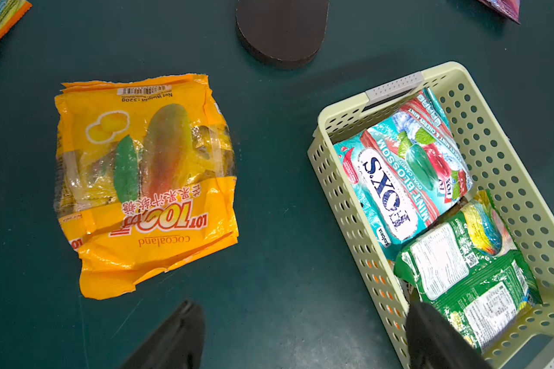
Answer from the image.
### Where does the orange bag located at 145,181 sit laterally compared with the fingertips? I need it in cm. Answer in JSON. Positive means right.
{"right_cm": -14.2}

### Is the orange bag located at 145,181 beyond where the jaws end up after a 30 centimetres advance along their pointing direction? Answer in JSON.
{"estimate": false}

